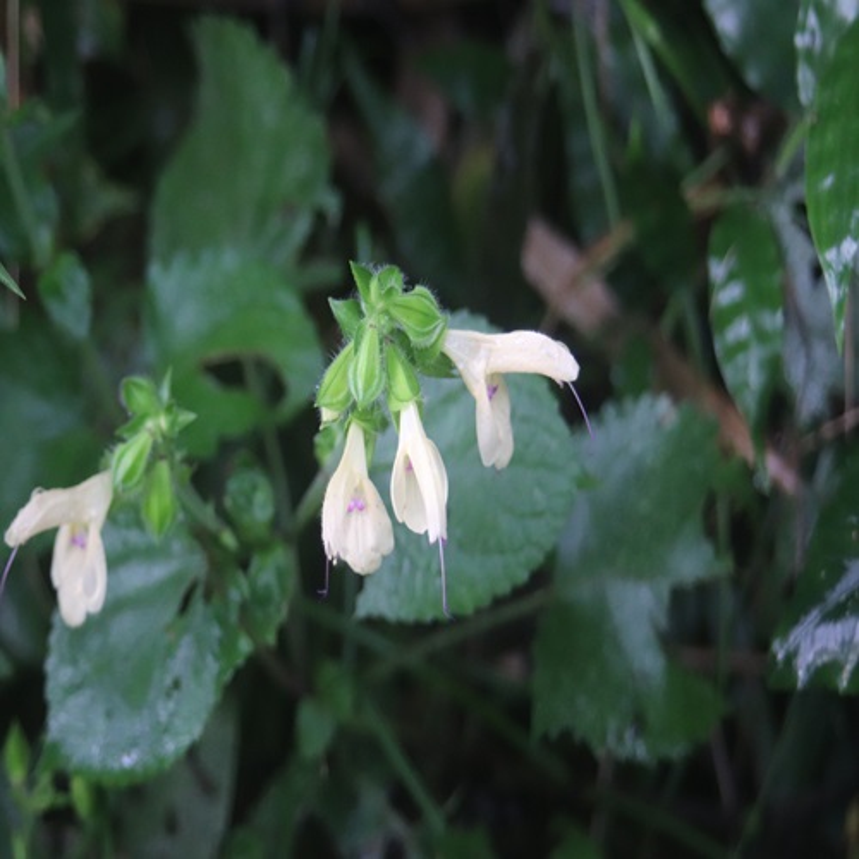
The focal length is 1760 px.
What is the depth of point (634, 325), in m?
0.453
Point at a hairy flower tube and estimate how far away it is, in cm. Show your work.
Location: (356, 511)
Opposite edges: (349, 425), (361, 572)
Size in pixels = sqrt((361 - 349)**2 + (572 - 425)**2) = 147 px
Real size ~ 2.5 cm
Distance from the camera = focal length * real size / size in pixels = 1760 * 2.5 / 147 = 29.9 cm
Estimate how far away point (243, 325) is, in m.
0.409
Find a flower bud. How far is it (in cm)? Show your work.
Location: (366, 366)
Opposite edges: (365, 408), (368, 325)
Size in pixels = sqrt((368 - 365)**2 + (408 - 325)**2) = 83 px
Real size ~ 1.4 cm
Distance from the camera = focal length * real size / size in pixels = 1760 * 1.4 / 83 = 29.7 cm
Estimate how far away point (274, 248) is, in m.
0.453
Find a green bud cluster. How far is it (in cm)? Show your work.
Location: (382, 346)
Opposite edges: (354, 414), (401, 272)
Size in pixels = sqrt((401 - 354)**2 + (414 - 272)**2) = 150 px
Real size ~ 2.6 cm
Distance from the camera = focal length * real size / size in pixels = 1760 * 2.6 / 150 = 30.5 cm
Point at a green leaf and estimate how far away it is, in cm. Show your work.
Location: (631, 586)
Opposite edges: (607, 751), (651, 397)
Size in pixels = sqrt((651 - 607)**2 + (751 - 397)**2) = 357 px
Real size ~ 8.0 cm
Distance from the camera = focal length * real size / size in pixels = 1760 * 8.0 / 357 = 39.4 cm
